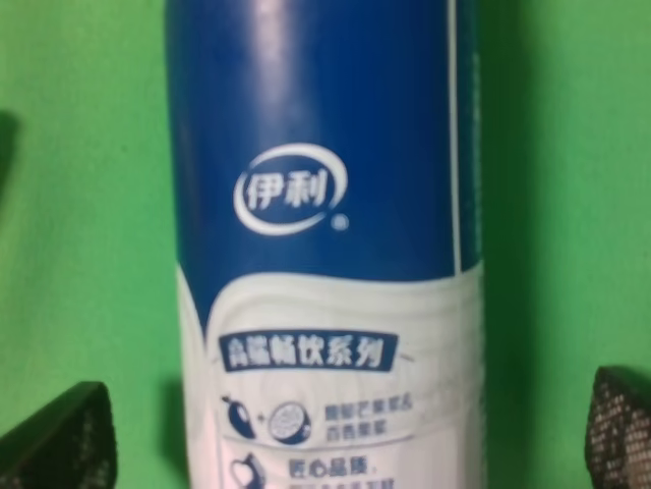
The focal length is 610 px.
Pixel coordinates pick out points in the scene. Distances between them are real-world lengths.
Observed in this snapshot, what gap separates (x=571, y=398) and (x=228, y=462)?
71 millimetres

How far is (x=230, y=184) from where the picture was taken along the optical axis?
0.076m

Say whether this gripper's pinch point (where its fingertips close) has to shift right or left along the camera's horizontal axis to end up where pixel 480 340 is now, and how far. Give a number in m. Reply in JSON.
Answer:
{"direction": "right", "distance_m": 0.018}

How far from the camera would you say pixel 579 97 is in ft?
0.371

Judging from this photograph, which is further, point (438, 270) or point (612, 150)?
point (612, 150)

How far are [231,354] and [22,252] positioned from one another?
70mm

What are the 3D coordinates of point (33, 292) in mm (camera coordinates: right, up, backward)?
(-60, -9, -129)

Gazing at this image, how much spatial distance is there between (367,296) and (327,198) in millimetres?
13

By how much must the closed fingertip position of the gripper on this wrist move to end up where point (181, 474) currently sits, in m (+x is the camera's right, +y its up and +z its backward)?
(-0.034, -0.017, -0.010)

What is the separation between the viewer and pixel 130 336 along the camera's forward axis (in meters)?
0.128

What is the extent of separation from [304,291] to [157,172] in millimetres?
61

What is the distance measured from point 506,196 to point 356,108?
5.4cm

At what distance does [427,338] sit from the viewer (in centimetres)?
7.9

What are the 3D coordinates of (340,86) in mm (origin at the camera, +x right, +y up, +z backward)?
(2, 19, -71)

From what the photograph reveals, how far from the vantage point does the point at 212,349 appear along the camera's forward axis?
0.083 metres

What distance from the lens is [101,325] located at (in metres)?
0.128

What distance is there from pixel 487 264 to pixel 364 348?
5.0 centimetres

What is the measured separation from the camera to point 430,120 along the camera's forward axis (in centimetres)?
7.6

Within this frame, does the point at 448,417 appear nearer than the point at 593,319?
Yes

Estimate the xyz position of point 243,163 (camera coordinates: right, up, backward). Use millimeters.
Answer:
(-10, 10, -75)

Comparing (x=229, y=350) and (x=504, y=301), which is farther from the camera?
(x=504, y=301)

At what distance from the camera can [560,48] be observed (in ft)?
0.369

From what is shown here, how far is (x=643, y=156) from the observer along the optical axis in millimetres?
114

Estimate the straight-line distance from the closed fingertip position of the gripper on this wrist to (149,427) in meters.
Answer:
0.043
